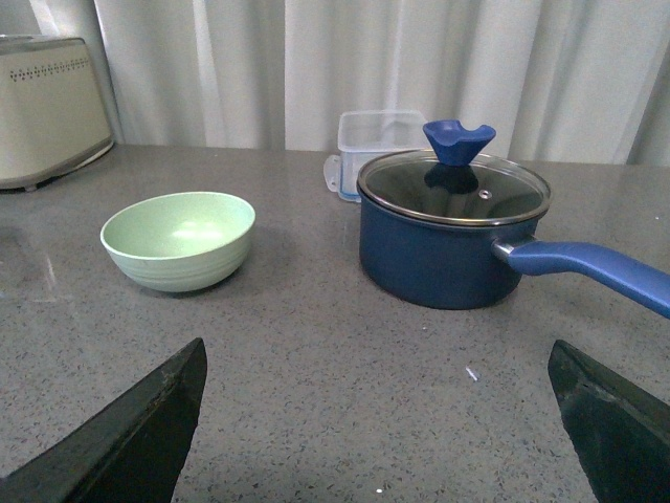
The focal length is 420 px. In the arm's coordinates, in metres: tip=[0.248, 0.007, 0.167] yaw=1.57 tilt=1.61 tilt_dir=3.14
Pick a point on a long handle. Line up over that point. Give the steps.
Long handle: pixel (643, 283)
Spot straight below the gripper: below the image
Gap right in the image ~ 0.162 m
Gap up in the image ~ 0.119 m
Image right, in the arm's axes = (cos(yaw), sin(yaw)) = (cos(1.57), sin(1.57)) = (0.001, 1.000)
Image up, in the arm's axes = (-sin(yaw), cos(yaw)) = (-1.000, 0.001)
Move = gap right * image right + gap up * image up = 0.162 * (0.001, 1.000) + 0.119 * (-1.000, 0.001) = (-0.119, 0.162) m
Goal = tip + move = (0.248, 0.007) + (-0.119, 0.162) = (0.129, 0.169) m
Distance to move = sqrt((-0.119)**2 + 0.162**2) = 0.201 m
Lined up before the move (within 0.02 m)? 0.201 >= 0.02, so no
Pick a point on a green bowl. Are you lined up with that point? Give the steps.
Green bowl: pixel (182, 241)
Spot straight below the gripper: below the image
Gap right in the image ~ -0.172 m
Gap up in the image ~ 0.313 m
Image right, in the arm's axes = (cos(yaw), sin(yaw)) = (cos(1.57), sin(1.57)) = (0.001, 1.000)
Image up, in the arm's axes = (-sin(yaw), cos(yaw)) = (-1.000, 0.001)
Move = gap right * image right + gap up * image up = -0.172 * (0.001, 1.000) + 0.313 * (-1.000, 0.001) = (-0.313, -0.172) m
Goal = tip + move = (0.248, 0.007) + (-0.313, -0.172) = (-0.065, -0.165) m
Distance to move = sqrt((-0.313)**2 + (-0.172)**2) = 0.357 m
Lined up (within 0.02 m)? 0.357 >= 0.02, so no
